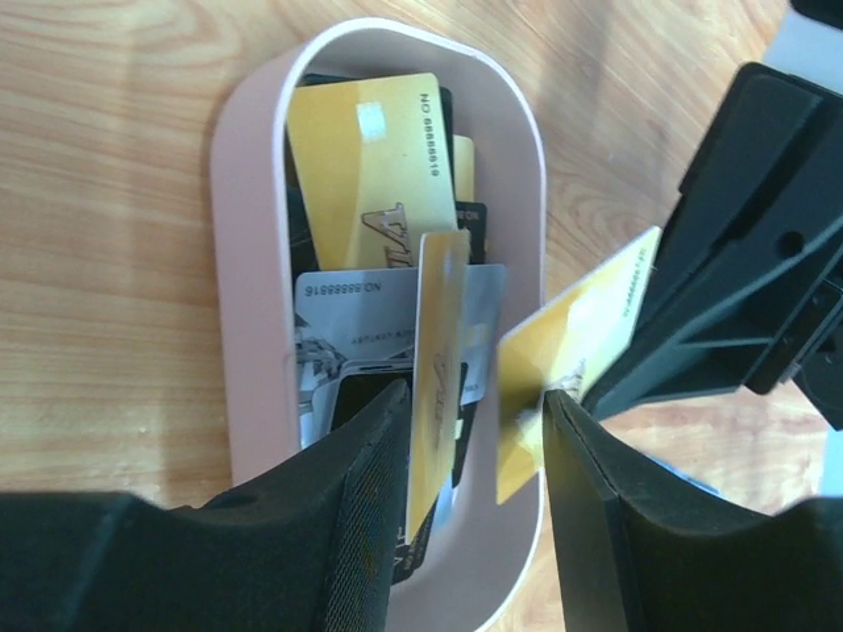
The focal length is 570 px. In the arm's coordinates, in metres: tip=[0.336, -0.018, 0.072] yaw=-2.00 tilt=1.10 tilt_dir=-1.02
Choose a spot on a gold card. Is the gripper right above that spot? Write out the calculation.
Gold card: pixel (368, 141)
Where the gripper would land: (479, 392)
Offset right in the image ≈ -0.012 m
Offset up in the image ≈ 0.068 m
Image right, in the arm's axes = (cos(yaw), sin(yaw)) = (cos(-2.00), sin(-2.00)) = (-0.416, -0.909)
Image up, in the arm's axes = (-sin(yaw), cos(yaw)) = (0.909, -0.416)
Move = offset right * image right + offset up * image up = -0.012 * (-0.416, -0.909) + 0.068 * (0.909, -0.416) = (0.067, -0.017) m
Goal = tip + move = (0.336, -0.018) + (0.067, -0.017) = (0.403, -0.035) m
Length of the move = sqrt(0.067^2 + (-0.017)^2) = 0.069 m
Lined up (within 0.02 m)? 0.069 >= 0.02, so no
